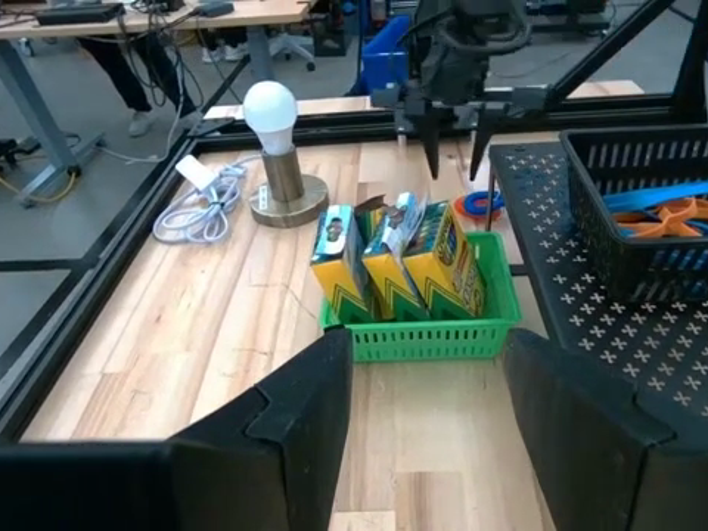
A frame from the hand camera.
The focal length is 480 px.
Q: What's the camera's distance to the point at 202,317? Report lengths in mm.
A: 474mm
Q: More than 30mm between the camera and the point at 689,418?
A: yes
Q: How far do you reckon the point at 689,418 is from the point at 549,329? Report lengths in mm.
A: 192mm
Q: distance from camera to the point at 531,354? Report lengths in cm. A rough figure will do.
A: 9cm
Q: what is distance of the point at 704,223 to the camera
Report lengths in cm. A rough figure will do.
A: 27cm
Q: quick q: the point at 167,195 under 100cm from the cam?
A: yes
